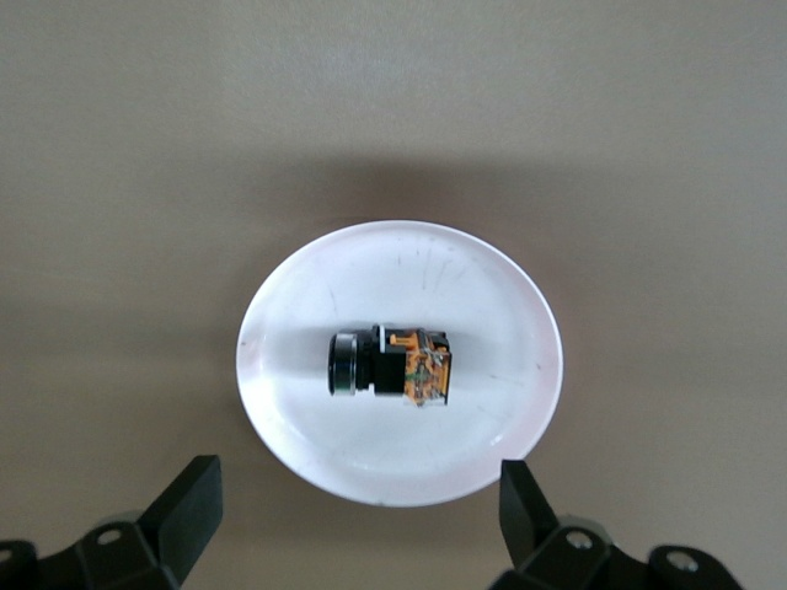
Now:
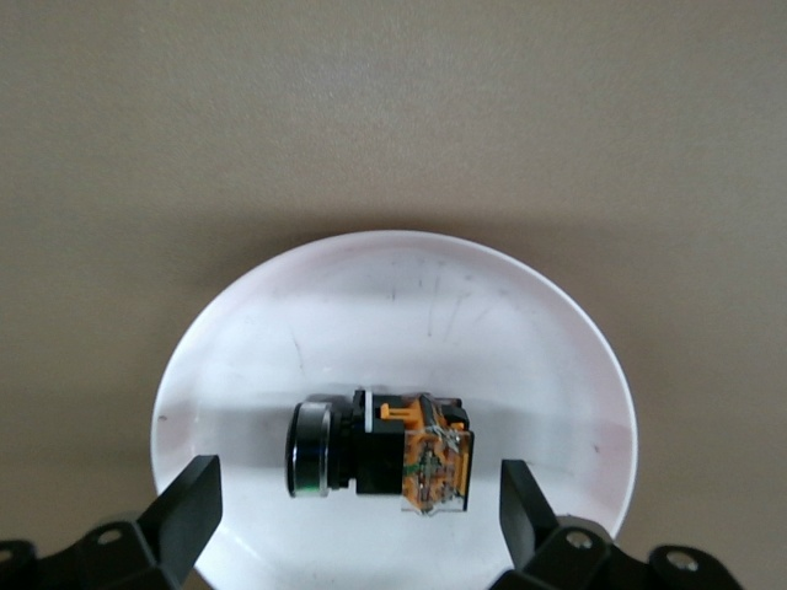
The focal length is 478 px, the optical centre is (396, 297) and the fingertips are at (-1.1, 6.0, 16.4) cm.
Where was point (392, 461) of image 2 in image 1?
[398, 371]
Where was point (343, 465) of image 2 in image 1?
[366, 374]
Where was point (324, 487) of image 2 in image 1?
[353, 389]
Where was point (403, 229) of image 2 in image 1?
[406, 219]
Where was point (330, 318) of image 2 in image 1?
[355, 276]
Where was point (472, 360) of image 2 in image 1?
[453, 305]
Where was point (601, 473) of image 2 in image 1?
[541, 383]
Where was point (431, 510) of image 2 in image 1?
[423, 404]
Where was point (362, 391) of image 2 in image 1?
[377, 326]
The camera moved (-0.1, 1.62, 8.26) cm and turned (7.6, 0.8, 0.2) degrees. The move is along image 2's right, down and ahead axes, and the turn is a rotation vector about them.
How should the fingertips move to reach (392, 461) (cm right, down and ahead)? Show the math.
In image 1: (398, 371)
Lens distortion: small
Corrected for the turn = (398, 371) rotated by (-7.6, -0.8, -0.2) degrees = (392, 438)
Disparity in y = 438 - 461 = -23 px
Pixels from centre = 438 - 297 = 141 px
Depth = (focal length * move down - pixels from centre * move ahead) / disparity = (478 * 1.62 - 141 * 8.26) / (-23) = (774.36 - 1164.66) / (-23) = -390.3 / (-23) = 17.0 cm
Right of the camera = (x - centre x) * depth / focal length = (392 - 396) * 17.0 / 478 = -0.1 cm
Down from the camera = (y - centre y) * depth / focal length = (461 - 297) * 17.0 / 478 = 5.8 cm
From the fingertips = (right, down, depth) - fingertips = (-0.1, 5.8, 17.0) - (-1.1, 6.0, 16.4) = (1.0, -0.2, 0.6) cm
Is that point where the fingertips would close? yes
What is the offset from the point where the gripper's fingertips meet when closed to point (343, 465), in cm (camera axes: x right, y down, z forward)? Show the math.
In image 1: (366, 374)
Lens distortion: small
Corrected for the turn = (366, 374) rotated by (-7.6, -0.8, -0.2) degrees = (359, 441)
Disparity in y = 441 - 465 = -24 px
Pixels from centre = 441 - 297 = 144 px
Depth = (focal length * move down - pixels from centre * move ahead) / disparity = (478 * 1.62 - 144 * 8.26) / (-24) = (774.36 - 1189.44) / (-24) = -415.08 / (-24) = 17.3 cm
Right of the camera = (x - centre x) * depth / focal length = (343 - 396) * 17.3 / 478 = -1.9 cm
Down from the camera = (y - centre y) * depth / focal length = (465 - 297) * 17.3 / 478 = 6.1 cm
From the fingertips = (right, down, depth) - fingertips = (-1.9, 6.1, 17.3) - (-1.1, 6.0, 16.4) = (-0.8, 0.1, 0.9) cm
Is that point where the fingertips would close? maybe
